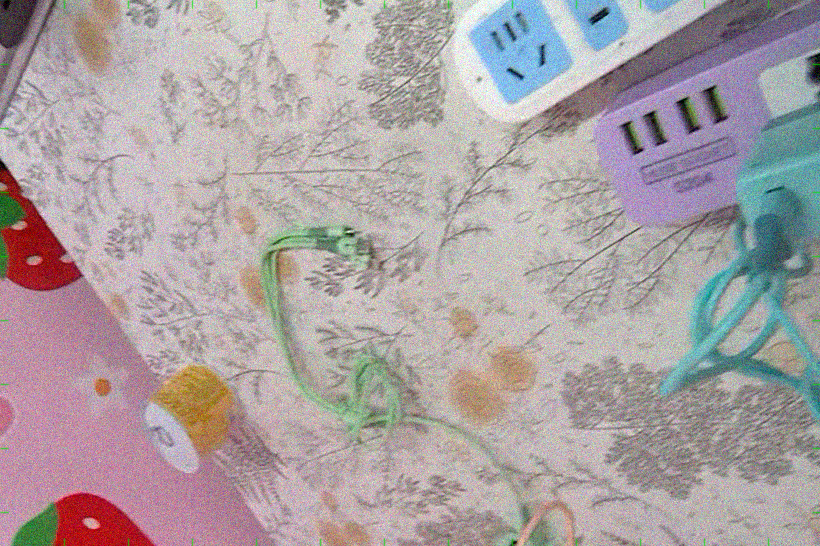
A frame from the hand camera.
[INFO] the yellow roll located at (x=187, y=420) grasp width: 8 centimeters
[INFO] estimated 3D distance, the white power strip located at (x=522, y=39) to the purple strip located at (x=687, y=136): 7 centimeters
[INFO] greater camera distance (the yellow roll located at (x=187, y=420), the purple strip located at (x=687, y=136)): the yellow roll
